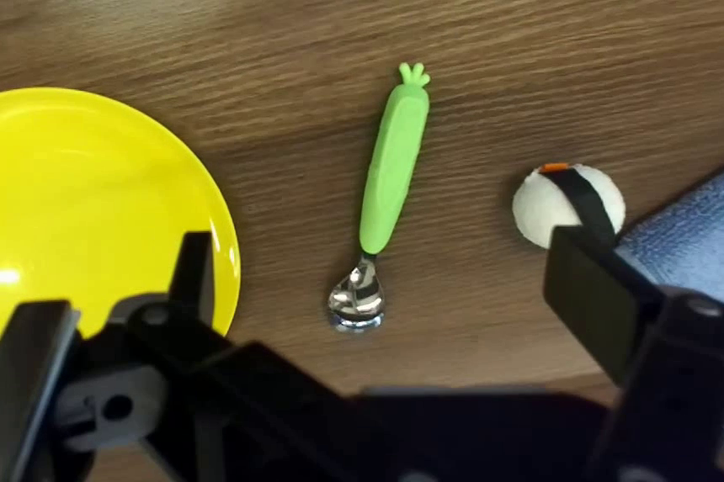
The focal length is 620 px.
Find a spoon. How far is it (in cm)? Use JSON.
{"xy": [394, 167], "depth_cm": 30.5}
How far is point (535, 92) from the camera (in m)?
0.31
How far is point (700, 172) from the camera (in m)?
0.31
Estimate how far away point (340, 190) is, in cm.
32.4
